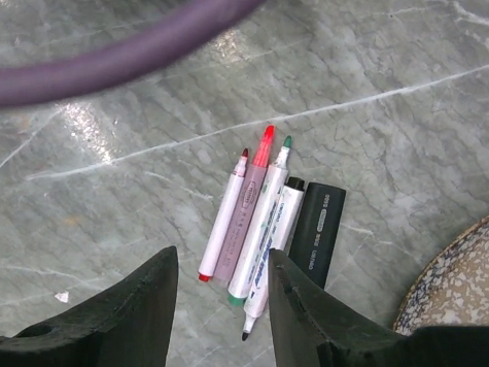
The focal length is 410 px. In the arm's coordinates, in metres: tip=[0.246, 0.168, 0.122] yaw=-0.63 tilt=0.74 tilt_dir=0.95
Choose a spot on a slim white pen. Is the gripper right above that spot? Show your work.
Slim white pen: pixel (219, 230)
Where the gripper would land: (230, 215)
Offset right in the image ≈ -0.007 m
Offset up in the image ≈ -0.010 m
Image right, in the arm's axes = (cos(yaw), sin(yaw)) = (cos(-0.63), sin(-0.63)) = (0.808, -0.589)
Image up, in the arm's axes = (-sin(yaw), cos(yaw)) = (0.589, 0.808)
Move = offset right × image right + offset up × image up = -0.007 × (0.808, -0.589) + (-0.010) × (0.589, 0.808) = (-0.012, -0.004) m
Target = tip + move = (0.246, 0.168) + (-0.012, -0.004) = (0.234, 0.164) m
Length of the move = √((-0.012)² + (-0.004)²) = 0.013 m
Lined up (within 0.02 m)? 0.013 < 0.02, so yes
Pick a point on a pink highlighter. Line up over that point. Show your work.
Pink highlighter: pixel (255, 173)
Where the gripper would land: (230, 215)
Offset right in the image ≈ 0.016 m
Offset up in the image ≈ 0.026 m
Image right, in the arm's axes = (cos(yaw), sin(yaw)) = (cos(-0.63), sin(-0.63)) = (0.808, -0.589)
Image up, in the arm's axes = (-sin(yaw), cos(yaw)) = (0.589, 0.808)
Move = offset right × image right + offset up × image up = 0.016 × (0.808, -0.589) + 0.026 × (0.589, 0.808) = (0.028, 0.012) m
Target = tip + move = (0.246, 0.168) + (0.028, 0.012) = (0.274, 0.180) m
Length of the move = √(0.028² + 0.012²) = 0.030 m
Lined up already (within 0.02 m)? 0.030 ≥ 0.02, so no
